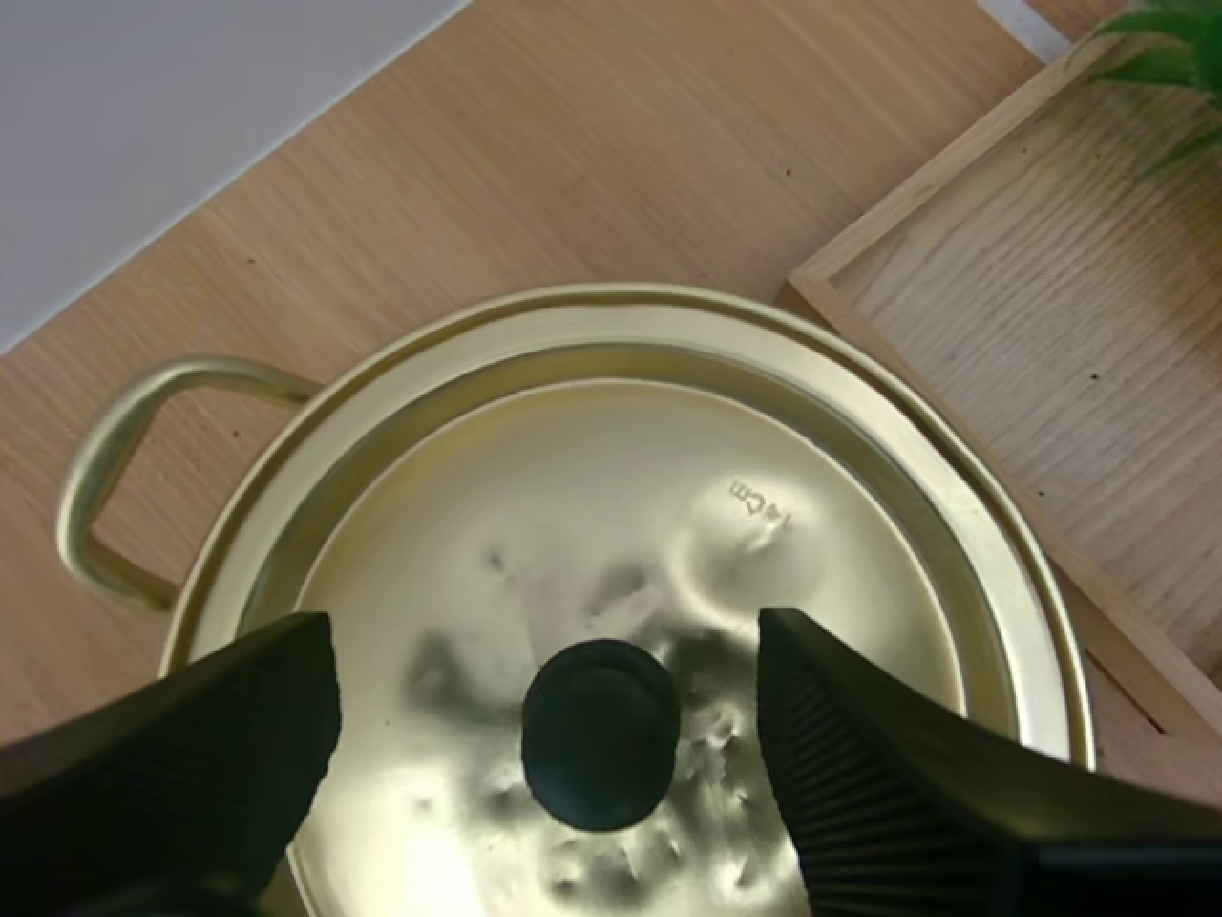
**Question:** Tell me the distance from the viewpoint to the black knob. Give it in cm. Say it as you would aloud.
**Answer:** eleven centimetres

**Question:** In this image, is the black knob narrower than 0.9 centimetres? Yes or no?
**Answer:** no

